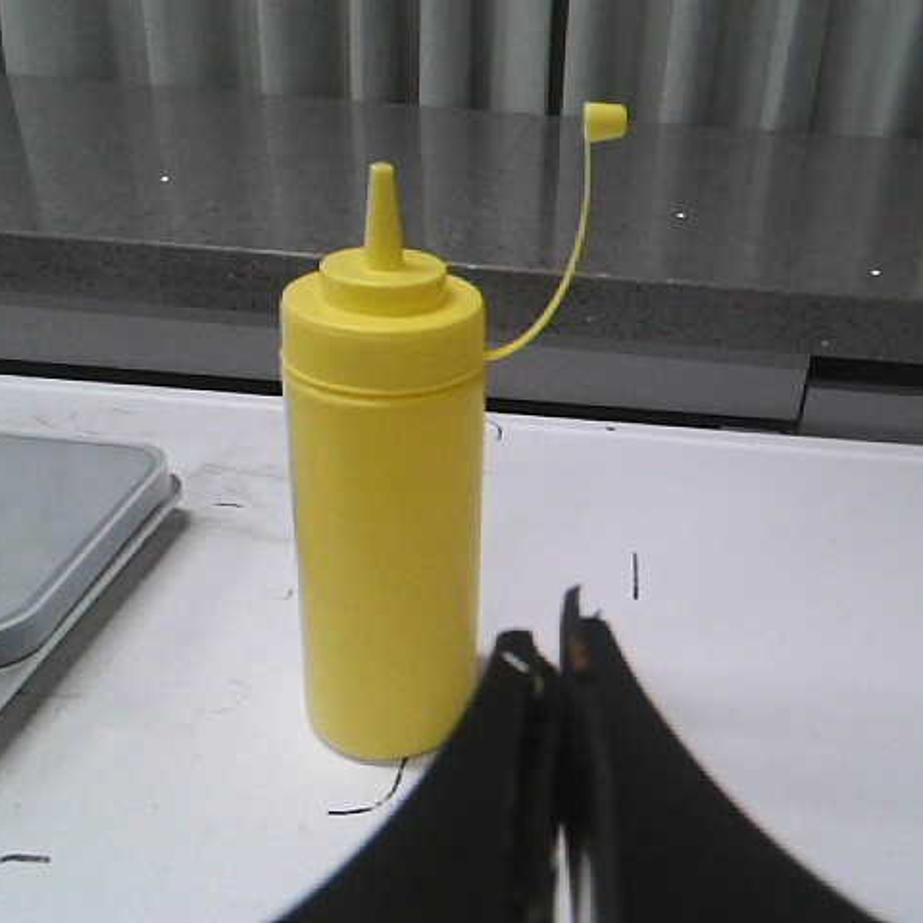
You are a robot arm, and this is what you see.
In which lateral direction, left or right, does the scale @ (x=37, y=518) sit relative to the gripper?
Left

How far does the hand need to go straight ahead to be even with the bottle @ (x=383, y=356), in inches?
6.3 in

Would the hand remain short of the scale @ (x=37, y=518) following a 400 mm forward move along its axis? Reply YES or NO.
NO

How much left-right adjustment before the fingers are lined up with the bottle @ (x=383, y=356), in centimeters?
Left 4.8 cm

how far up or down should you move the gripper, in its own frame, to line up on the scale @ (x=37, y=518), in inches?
Down 3.9 in

